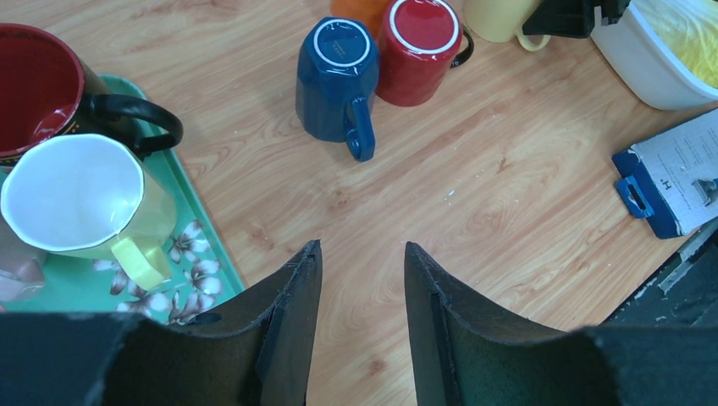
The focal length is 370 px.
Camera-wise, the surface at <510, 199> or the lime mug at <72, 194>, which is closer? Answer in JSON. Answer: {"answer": "lime mug at <72, 194>"}
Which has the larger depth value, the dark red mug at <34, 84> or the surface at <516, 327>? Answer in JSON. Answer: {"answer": "dark red mug at <34, 84>"}
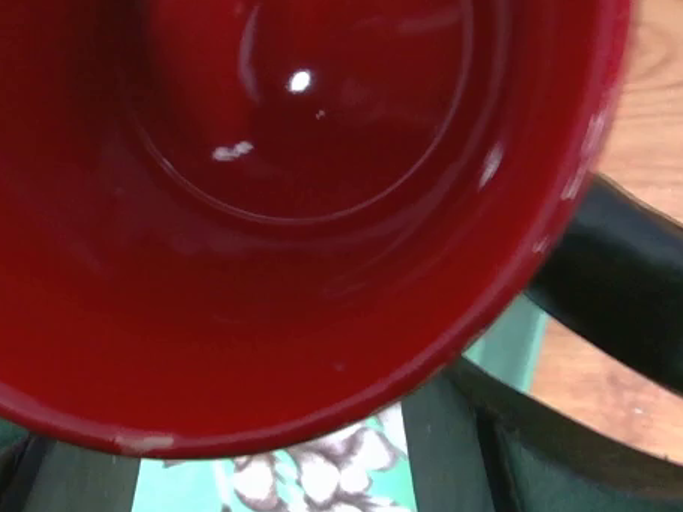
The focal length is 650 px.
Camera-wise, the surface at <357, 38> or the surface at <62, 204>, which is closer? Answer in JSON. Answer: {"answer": "surface at <62, 204>"}
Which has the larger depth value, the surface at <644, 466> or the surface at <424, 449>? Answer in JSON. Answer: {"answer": "surface at <424, 449>"}
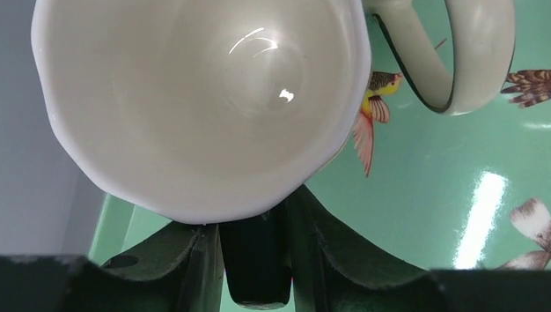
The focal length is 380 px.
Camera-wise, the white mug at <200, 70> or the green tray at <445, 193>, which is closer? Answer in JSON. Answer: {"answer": "white mug"}
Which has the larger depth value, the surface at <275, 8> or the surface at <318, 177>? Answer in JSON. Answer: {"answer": "surface at <318, 177>"}
